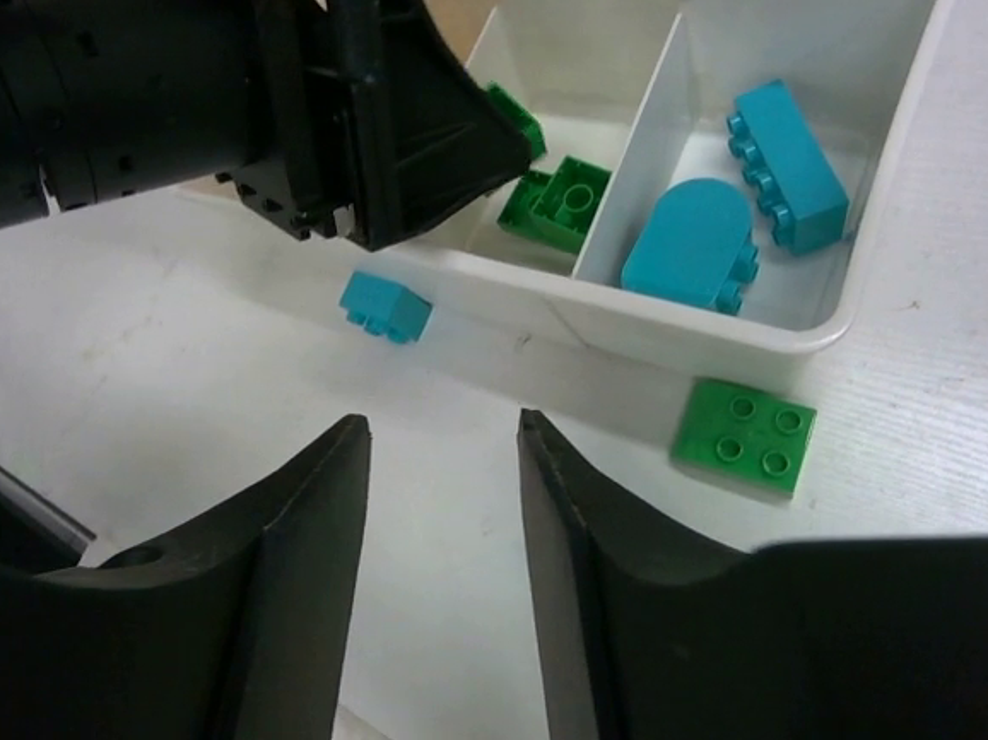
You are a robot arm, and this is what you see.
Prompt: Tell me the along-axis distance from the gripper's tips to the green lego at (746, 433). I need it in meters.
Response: 0.050 m.

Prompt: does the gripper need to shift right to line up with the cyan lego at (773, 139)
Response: Yes.

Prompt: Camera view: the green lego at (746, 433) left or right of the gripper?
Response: Right.

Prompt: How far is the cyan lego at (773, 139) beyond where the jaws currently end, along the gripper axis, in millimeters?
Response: 147 mm.

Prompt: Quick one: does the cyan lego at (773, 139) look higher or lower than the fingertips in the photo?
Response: Higher.

